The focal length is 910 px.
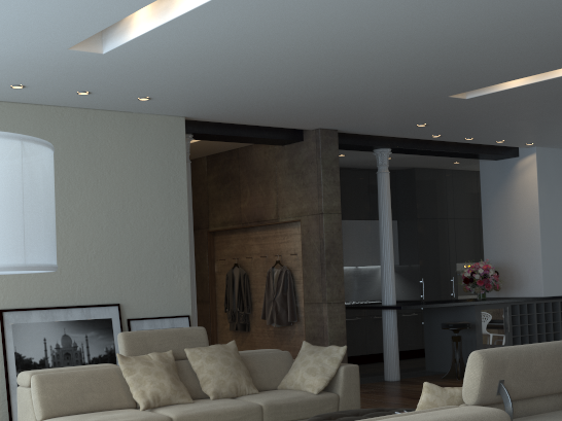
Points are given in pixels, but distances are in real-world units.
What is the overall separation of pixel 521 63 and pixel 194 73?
2.67m

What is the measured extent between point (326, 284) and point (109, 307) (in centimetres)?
272

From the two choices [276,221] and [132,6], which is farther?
[276,221]

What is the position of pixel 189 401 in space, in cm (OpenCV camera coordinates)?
(-69, 145, 686)

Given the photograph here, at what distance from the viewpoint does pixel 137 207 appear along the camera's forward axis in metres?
8.85

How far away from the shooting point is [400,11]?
19.6 feet

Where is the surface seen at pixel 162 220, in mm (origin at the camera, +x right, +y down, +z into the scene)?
(-1180, 103, 9008)

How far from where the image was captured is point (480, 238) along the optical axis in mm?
15322

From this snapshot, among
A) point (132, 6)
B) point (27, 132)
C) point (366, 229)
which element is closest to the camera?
point (132, 6)

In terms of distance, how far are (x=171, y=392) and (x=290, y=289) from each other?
4130 mm

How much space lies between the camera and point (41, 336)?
26.5ft

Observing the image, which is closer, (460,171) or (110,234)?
(110,234)

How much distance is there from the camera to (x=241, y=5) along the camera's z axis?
5.65m

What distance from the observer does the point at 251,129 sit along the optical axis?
1014cm

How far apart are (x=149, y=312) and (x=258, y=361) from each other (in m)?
1.65

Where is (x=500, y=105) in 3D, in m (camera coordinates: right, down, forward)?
(2.23, -1.07, 9.47)

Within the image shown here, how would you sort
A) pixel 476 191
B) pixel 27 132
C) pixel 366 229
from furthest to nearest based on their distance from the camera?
pixel 476 191 > pixel 366 229 > pixel 27 132

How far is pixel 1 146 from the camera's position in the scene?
7.82 ft

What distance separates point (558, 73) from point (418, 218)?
640cm

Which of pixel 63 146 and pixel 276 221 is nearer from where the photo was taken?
pixel 63 146

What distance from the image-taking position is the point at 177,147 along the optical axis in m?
9.19

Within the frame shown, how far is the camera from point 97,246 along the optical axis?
855cm

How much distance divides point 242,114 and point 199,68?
211 cm
